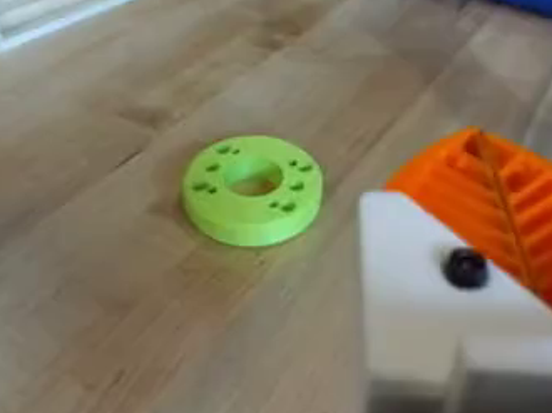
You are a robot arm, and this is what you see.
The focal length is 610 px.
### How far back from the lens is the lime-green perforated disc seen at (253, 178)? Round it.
42 centimetres

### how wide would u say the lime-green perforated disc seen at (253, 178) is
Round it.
9 centimetres

